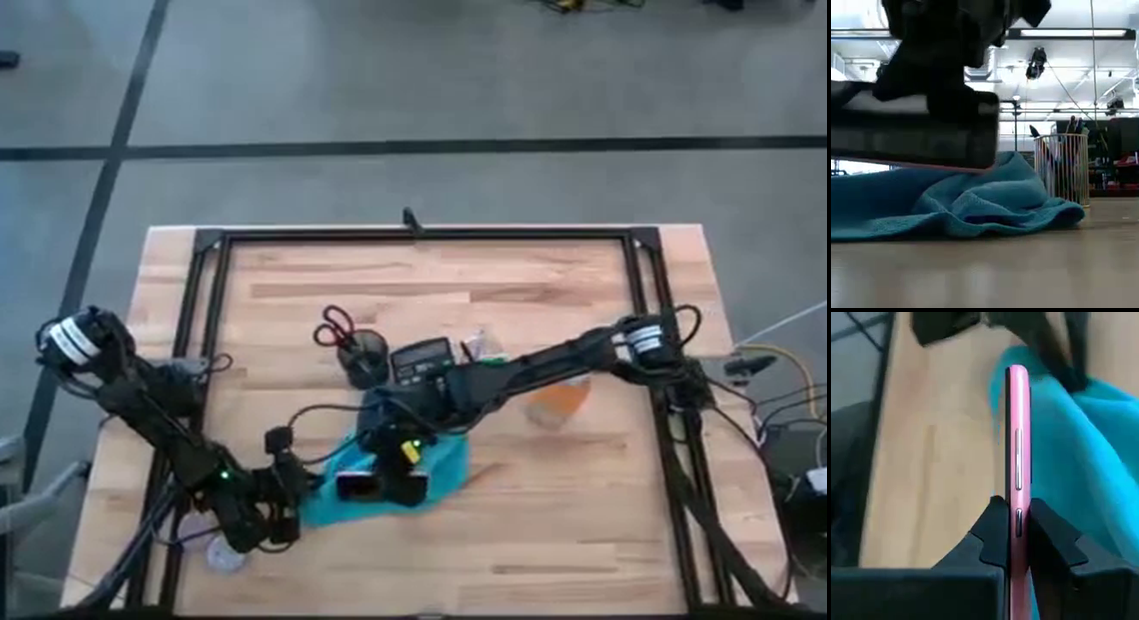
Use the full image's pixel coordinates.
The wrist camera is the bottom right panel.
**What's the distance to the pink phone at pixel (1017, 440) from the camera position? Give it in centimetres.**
9

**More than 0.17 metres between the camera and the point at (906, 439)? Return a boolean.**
true

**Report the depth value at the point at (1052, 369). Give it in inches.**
8

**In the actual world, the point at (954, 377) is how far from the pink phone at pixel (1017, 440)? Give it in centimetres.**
21

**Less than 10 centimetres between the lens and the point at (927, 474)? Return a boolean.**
false

